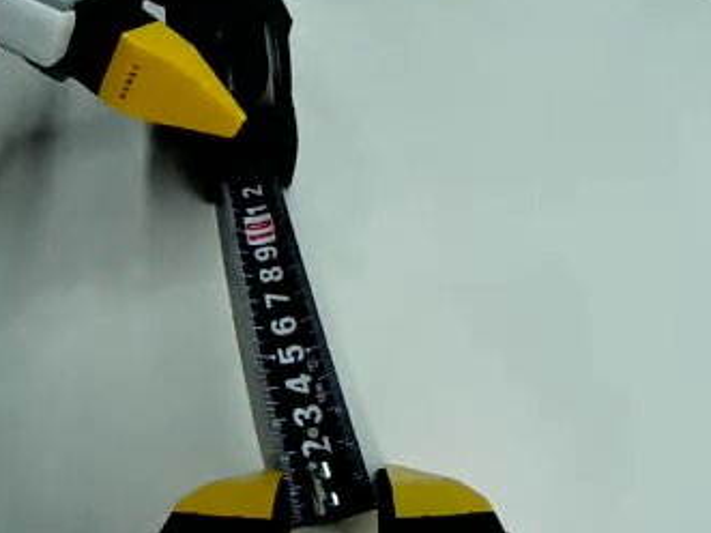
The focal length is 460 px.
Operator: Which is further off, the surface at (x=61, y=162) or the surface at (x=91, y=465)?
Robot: the surface at (x=61, y=162)
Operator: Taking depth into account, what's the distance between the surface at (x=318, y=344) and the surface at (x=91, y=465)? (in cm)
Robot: about 8.6 centimetres
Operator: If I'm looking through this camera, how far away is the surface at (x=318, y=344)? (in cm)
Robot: about 13.3 centimetres
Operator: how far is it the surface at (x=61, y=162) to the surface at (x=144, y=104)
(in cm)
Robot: about 10.7 centimetres
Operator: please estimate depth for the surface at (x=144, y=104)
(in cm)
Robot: about 12.5 centimetres
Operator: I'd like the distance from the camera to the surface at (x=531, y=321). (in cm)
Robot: about 16.1 centimetres
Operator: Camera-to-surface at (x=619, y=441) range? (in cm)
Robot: about 13.6 centimetres
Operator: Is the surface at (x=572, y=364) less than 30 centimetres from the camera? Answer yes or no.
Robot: yes
